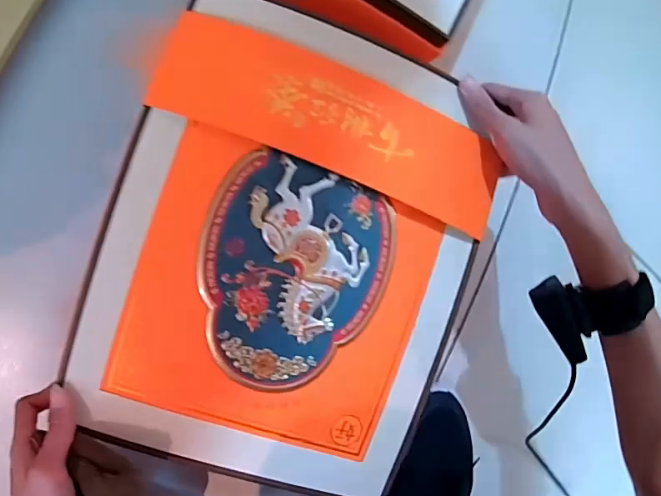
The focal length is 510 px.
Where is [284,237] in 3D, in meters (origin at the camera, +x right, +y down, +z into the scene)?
(-0.032, -0.008, 0.357)

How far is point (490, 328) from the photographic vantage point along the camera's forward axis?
53.3 centimetres

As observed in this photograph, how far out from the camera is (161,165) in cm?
33.4

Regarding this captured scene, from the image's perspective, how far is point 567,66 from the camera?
0.56 m

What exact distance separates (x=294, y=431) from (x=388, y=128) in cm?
23.4

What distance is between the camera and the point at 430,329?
390 mm

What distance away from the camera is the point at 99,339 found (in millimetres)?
319

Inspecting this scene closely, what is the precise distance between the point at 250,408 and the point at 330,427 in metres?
0.07

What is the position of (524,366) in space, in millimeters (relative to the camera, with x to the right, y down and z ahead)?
(221, 124, 537)

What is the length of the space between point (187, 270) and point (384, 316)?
0.486 feet

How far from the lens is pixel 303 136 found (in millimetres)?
355

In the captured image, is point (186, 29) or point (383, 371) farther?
point (383, 371)

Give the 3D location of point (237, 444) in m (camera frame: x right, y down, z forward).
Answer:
(-0.065, 0.141, 0.346)

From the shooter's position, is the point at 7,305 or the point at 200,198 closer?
the point at 200,198

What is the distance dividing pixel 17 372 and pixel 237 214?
250 mm

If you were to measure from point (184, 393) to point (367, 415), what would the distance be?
140 mm

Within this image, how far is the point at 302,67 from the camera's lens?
35.5cm

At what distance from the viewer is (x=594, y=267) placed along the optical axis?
35.2 cm

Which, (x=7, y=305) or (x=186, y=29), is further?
(x=7, y=305)

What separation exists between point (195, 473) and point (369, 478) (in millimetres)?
176

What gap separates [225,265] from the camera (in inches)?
13.54
